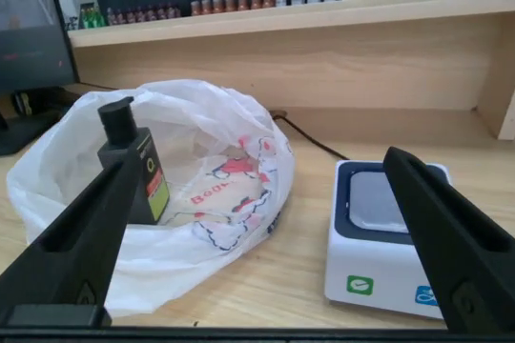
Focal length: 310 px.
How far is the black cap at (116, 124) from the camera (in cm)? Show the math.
True size ≈ 2.8 cm
Edges: (105, 129), (133, 119)
Apparent size = √((133 − 105)² + (129 − 119)²) = 30 px
Distance from the camera = focal length × true size ÷ apparent size = 310 × 2.8 ÷ 30 = 28.9 cm
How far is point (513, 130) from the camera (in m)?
0.403
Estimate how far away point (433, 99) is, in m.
0.503
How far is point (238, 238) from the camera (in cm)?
28.5
